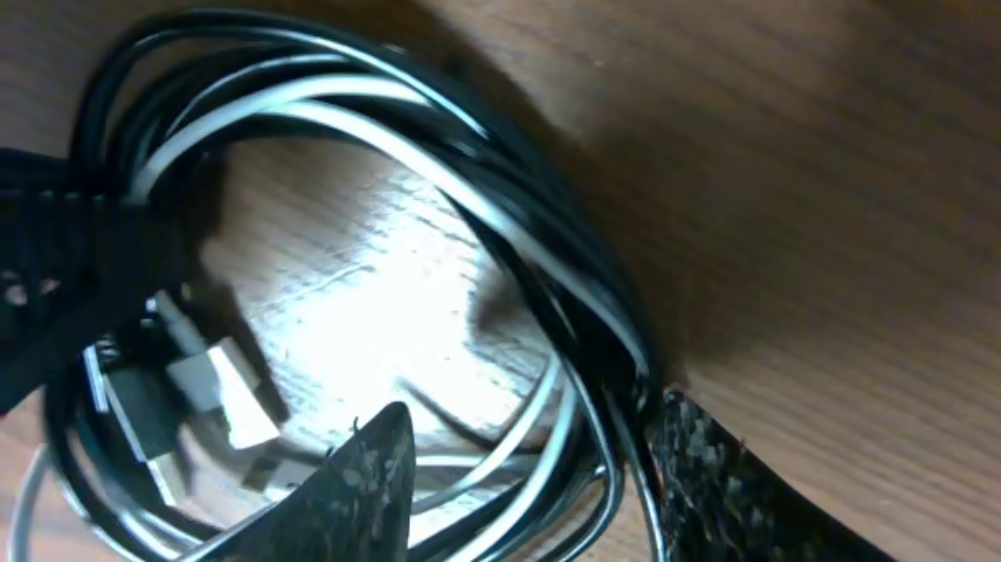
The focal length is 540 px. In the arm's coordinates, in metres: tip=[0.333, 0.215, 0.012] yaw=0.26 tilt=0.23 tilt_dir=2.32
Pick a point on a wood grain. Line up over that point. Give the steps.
Wood grain: at (798, 113)
Where the gripper would land: (533, 404)
Gap right in the picture ≈ 0.046 m
Gap up in the picture ≈ 0.060 m
Picture right, in the arm's axes = (cos(yaw), sin(yaw)) = (cos(0.26), sin(0.26)) = (0.966, 0.257)
Picture up, in the arm's axes = (-sin(yaw), cos(yaw)) = (-0.257, 0.966)
Move = gap right × picture right + gap up × picture up = 0.046 × (0.966, 0.257) + 0.060 × (-0.257, 0.966) = (0.029, 0.070) m
New position = tip + move = (0.333, 0.215) + (0.029, 0.070) = (0.362, 0.285) m
Distance to move = √(0.029² + 0.070²) = 0.076 m
Lined up to begin with (within 0.02 m)? 0.076 ≥ 0.02, so no
